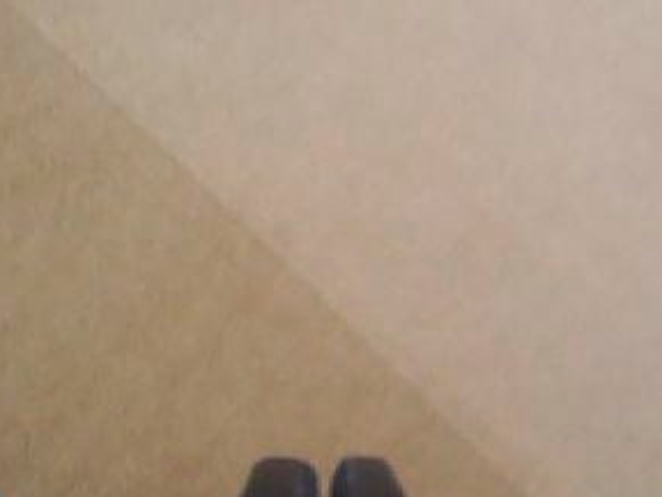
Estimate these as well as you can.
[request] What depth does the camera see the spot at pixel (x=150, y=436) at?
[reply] approx. 0.282 meters
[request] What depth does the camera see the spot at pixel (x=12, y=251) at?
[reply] approx. 0.298 meters
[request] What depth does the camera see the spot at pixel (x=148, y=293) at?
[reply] approx. 0.293 meters
